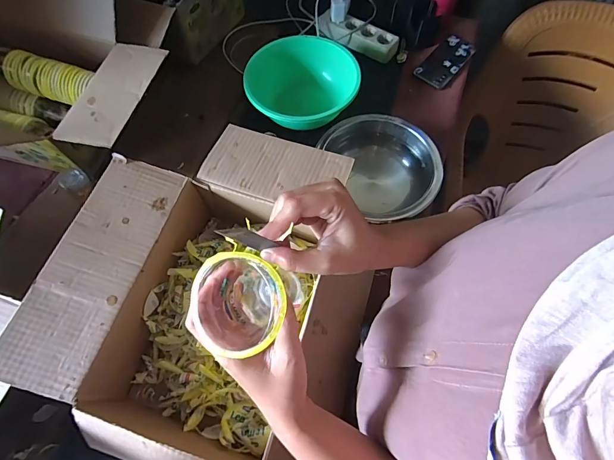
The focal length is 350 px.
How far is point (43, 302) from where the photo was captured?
1.476ft

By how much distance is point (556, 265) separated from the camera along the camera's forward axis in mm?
219

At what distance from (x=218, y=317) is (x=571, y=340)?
0.23 metres

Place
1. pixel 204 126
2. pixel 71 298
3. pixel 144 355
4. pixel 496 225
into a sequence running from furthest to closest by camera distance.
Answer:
pixel 204 126 → pixel 144 355 → pixel 71 298 → pixel 496 225

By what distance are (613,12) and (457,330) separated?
45.68 inches

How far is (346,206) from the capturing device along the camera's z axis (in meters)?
0.26

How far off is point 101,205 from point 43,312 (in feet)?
0.52

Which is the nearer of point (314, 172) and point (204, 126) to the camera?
point (314, 172)

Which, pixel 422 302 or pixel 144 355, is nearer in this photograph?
pixel 422 302

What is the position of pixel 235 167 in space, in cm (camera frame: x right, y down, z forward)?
(-11.5, -10.2, 56.1)

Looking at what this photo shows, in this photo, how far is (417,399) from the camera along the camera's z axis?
261 millimetres

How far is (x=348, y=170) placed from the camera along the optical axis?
553 millimetres

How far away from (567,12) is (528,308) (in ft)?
3.57

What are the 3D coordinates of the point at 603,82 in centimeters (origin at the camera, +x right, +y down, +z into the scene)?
(85.2, -42.3, 99.5)

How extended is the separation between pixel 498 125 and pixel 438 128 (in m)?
0.51

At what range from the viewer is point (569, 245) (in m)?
0.22

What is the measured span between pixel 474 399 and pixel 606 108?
3.985 feet

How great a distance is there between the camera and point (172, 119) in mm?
739

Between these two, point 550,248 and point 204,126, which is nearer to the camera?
point 550,248

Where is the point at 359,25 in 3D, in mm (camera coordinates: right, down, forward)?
(126, -496, 840)

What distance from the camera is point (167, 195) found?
0.53 m

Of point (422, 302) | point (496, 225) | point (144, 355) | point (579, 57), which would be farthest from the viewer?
point (579, 57)

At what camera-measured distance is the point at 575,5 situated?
0.91 meters
